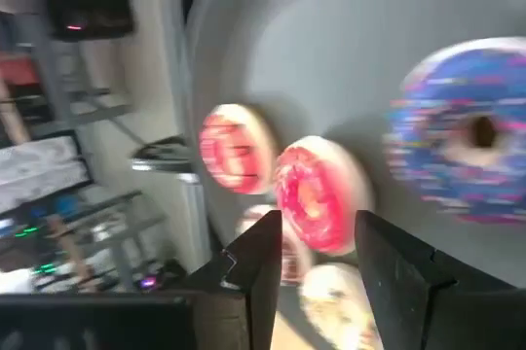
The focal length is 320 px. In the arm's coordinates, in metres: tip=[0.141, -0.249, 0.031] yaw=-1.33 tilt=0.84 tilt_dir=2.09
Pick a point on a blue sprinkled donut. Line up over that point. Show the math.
Blue sprinkled donut: pixel (481, 131)
Spot straight below the gripper: (343, 214)
Gap right in the image ~ 0.031 m
Gap up in the image ~ 0.039 m
Image right, in the arm's axes = (cos(yaw), sin(yaw)) = (cos(-1.33), sin(-1.33)) = (0.238, -0.971)
Image up, in the arm's axes = (-sin(yaw), cos(yaw)) = (0.971, 0.238)
Move = gap right * image right + gap up * image up = 0.031 * (0.238, -0.971) + 0.039 * (0.971, 0.238) = (0.045, -0.021) m
Target = tip + move = (0.141, -0.249) + (0.045, -0.021) = (0.186, -0.270) m
Distance to move = sqrt(0.045**2 + (-0.021)**2) = 0.050 m
Lined up already (within 0.02 m)? 0.050 >= 0.02, so no
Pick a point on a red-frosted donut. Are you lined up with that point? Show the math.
Red-frosted donut: pixel (316, 206)
Spot straight below the gripper: (343, 214)
Gap right in the image ~ -0.012 m
Gap up in the image ~ -0.001 m
Image right, in the arm's axes = (cos(yaw), sin(yaw)) = (cos(-1.33), sin(-1.33)) = (0.238, -0.971)
Image up, in the arm's axes = (-sin(yaw), cos(yaw)) = (0.971, 0.238)
Move = gap right * image right + gap up * image up = -0.012 * (0.238, -0.971) + (-0.001) * (0.971, 0.238) = (-0.004, 0.011) m
Target = tip + move = (0.141, -0.249) + (-0.004, 0.011) = (0.137, -0.238) m
Distance to move = sqrt((-0.004)**2 + 0.011**2) = 0.012 m
Lined up (within 0.02 m)? 0.012 < 0.02, so yes
